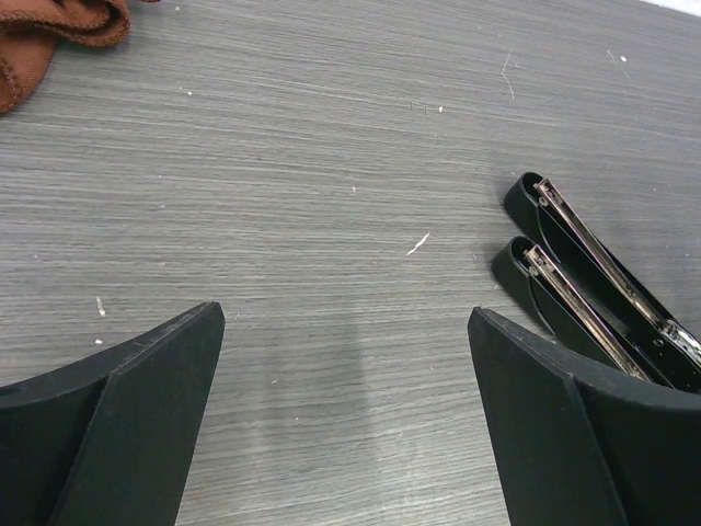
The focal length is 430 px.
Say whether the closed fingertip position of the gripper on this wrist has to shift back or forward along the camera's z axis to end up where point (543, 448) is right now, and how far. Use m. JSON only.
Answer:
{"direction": "back", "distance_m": 0.057}

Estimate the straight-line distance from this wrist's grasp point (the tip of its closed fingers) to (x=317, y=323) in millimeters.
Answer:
95

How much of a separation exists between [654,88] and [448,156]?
29.5 centimetres

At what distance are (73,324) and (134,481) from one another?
14.6 centimetres

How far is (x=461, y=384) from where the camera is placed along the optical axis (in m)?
0.255

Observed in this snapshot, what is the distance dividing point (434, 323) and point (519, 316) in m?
0.065

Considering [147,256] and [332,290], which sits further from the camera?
[332,290]

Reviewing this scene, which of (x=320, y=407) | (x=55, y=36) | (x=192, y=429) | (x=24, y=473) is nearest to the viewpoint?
(x=24, y=473)

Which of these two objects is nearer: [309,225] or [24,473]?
[24,473]

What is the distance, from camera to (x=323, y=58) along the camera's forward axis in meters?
0.317

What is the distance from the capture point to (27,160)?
0.225 m

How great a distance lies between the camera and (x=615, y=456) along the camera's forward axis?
2.67 inches

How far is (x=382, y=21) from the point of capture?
35.2 centimetres

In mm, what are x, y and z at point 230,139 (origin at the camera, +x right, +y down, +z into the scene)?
(-75, -78, 268)

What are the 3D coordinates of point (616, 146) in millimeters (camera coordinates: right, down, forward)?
(243, -108, 388)

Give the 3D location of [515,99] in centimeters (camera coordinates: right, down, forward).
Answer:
(14.2, -14.3, 36.9)

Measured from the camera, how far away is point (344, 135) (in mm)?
297

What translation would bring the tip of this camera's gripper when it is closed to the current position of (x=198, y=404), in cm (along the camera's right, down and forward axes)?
(-4.3, 2.5, -2.2)

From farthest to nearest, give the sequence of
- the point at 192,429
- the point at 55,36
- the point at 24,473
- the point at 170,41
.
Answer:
the point at 170,41 > the point at 55,36 > the point at 192,429 > the point at 24,473

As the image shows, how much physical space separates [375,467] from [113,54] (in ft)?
0.950

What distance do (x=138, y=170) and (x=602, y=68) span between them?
444 millimetres

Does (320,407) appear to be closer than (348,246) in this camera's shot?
Yes

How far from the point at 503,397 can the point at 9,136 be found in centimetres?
27.1

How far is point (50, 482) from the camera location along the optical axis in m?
0.066

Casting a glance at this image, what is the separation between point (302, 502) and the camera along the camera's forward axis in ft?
0.677

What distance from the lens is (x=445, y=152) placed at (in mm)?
320

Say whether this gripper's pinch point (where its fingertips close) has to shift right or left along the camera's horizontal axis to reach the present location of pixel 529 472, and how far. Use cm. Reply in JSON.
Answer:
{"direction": "right", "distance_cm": 4.4}
